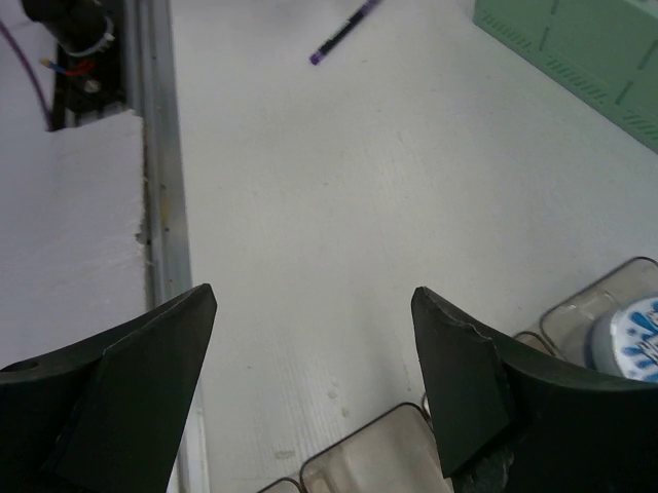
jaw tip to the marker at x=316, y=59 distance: 34 centimetres
